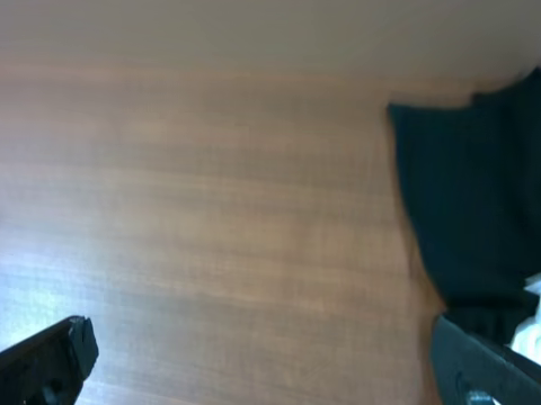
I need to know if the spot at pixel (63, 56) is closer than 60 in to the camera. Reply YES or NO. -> YES
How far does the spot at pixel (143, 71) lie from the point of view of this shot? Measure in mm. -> around 581 mm
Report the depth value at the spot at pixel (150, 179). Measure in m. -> around 0.427 m
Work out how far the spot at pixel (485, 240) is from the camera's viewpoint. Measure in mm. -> around 349 mm
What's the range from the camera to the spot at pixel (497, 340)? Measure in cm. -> around 29.1 cm
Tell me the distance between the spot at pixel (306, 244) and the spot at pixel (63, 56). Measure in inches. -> around 20.9 in
